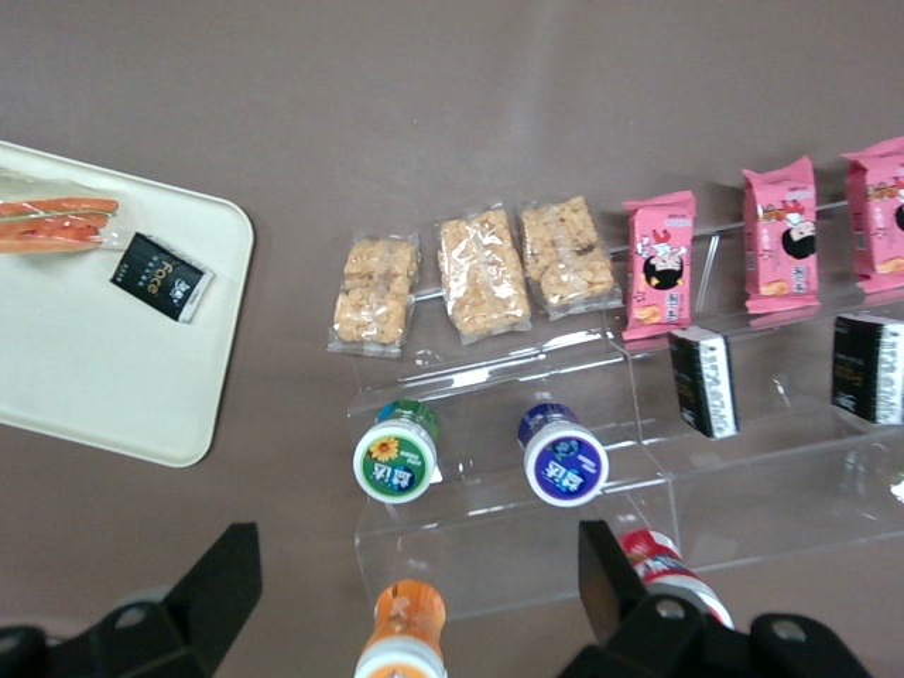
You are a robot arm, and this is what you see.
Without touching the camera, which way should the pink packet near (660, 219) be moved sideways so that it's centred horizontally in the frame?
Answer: Left.
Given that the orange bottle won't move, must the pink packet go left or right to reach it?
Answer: Left.
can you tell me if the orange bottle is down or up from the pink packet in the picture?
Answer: Down.
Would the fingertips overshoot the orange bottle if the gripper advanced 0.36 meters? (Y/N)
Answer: Y.
